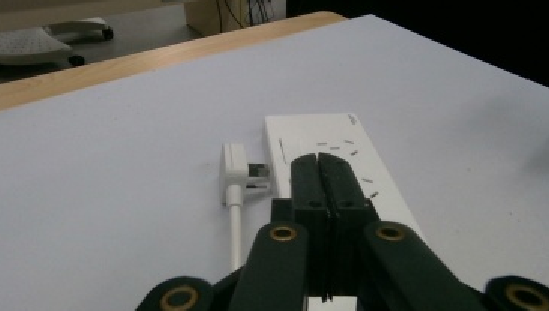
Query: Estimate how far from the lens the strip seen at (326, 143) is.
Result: About 261 millimeters
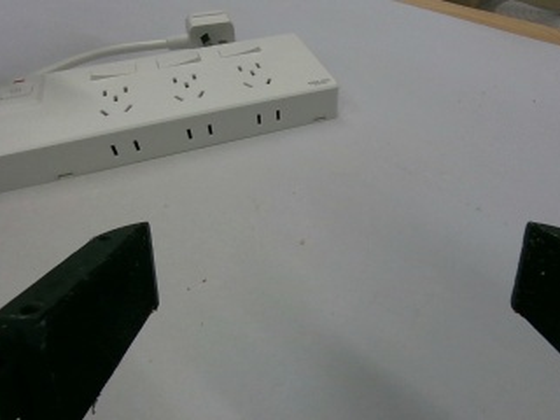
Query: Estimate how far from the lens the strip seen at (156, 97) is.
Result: About 236 millimeters
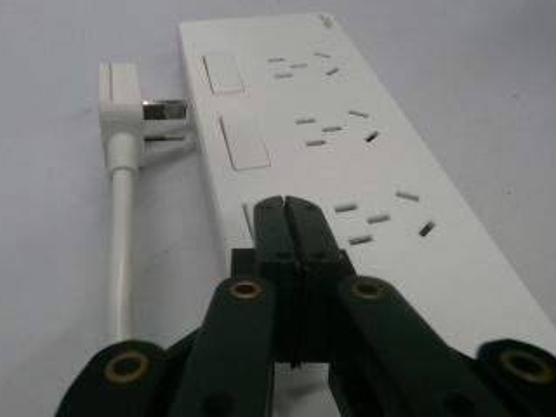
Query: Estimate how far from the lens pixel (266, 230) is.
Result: About 90 millimeters
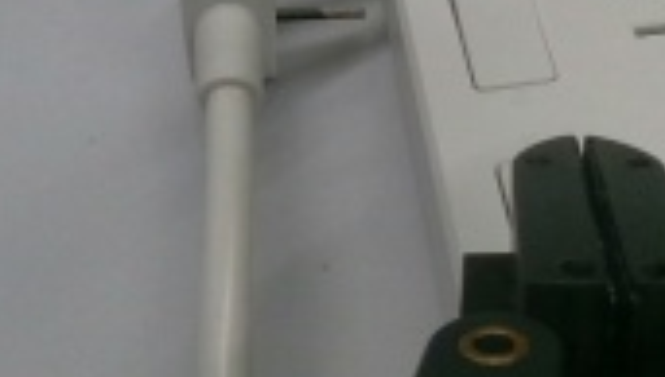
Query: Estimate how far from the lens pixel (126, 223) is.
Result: About 156 millimeters
